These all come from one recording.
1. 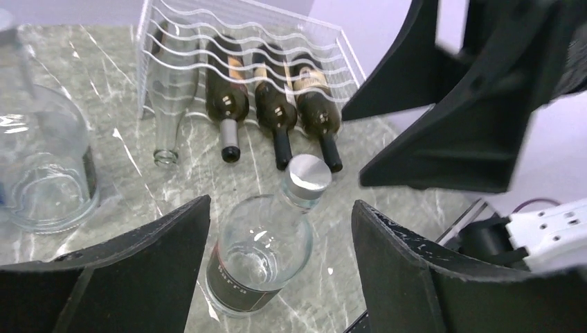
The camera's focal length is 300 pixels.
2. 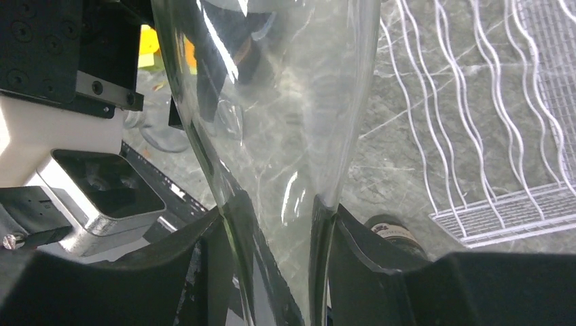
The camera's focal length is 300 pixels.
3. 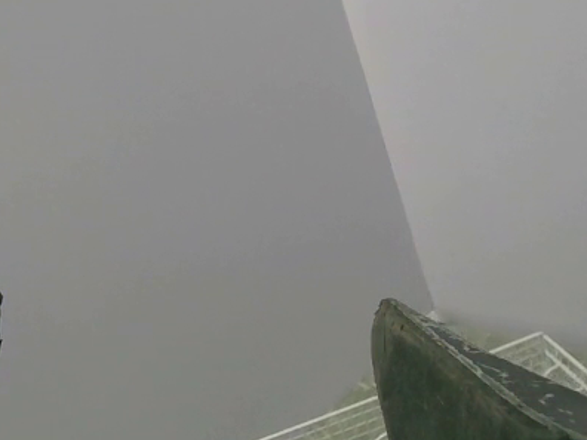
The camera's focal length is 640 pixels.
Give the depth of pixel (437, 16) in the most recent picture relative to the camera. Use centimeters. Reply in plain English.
Seen from the camera, pixel (437, 16) in the most recent picture lies at a depth of 82.3 cm.
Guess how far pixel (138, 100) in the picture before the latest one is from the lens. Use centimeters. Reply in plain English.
Along the camera's viewing axis, pixel (138, 100) in the picture before the latest one is 15.5 cm out.
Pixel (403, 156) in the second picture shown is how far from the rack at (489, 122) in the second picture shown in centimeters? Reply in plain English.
distance from the rack at (489, 122) in the second picture shown to pixel (403, 156) in the second picture shown is roughly 13.0 cm
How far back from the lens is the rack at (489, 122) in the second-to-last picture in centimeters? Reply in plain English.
The rack at (489, 122) in the second-to-last picture appears at a camera distance of 43.1 cm.
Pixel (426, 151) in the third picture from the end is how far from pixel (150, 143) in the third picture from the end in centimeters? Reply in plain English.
The distance separating pixel (150, 143) in the third picture from the end and pixel (426, 151) in the third picture from the end is roughly 42.5 cm.
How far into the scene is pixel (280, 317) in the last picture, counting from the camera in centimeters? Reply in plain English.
The photo places pixel (280, 317) in the last picture at a depth of 85.1 cm.
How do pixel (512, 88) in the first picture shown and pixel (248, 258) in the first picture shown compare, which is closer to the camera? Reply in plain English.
Pixel (512, 88) in the first picture shown and pixel (248, 258) in the first picture shown differ in depth, and the closer of them is pixel (512, 88) in the first picture shown.
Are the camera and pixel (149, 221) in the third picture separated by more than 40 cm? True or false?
True
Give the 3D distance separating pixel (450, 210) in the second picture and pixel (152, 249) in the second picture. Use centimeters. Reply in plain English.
The actual distance between pixel (450, 210) in the second picture and pixel (152, 249) in the second picture is close to 46.8 cm.
